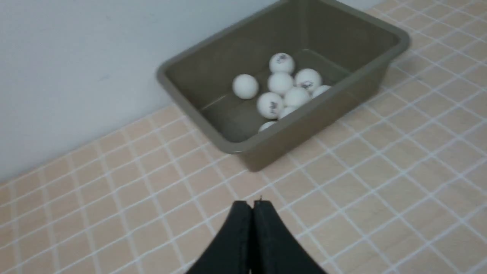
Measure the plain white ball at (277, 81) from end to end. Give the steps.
Physical size ≈ 3.9 cm
Edges: (268, 78), (291, 87)
Size in the image = sqrt((291 - 268)^2 + (87 - 78)^2) = 25 px
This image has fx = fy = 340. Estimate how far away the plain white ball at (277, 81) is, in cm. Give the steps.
Distance = focal length * physical size / size in the image = 340 * 3.9 / 25 = 53.0 cm
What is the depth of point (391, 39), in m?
0.461
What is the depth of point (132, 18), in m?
0.478
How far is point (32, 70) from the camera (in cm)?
46.2
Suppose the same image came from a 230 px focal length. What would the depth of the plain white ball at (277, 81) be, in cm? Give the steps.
Distance = focal length * physical size / size in the image = 230 * 3.9 / 25 = 35.9 cm
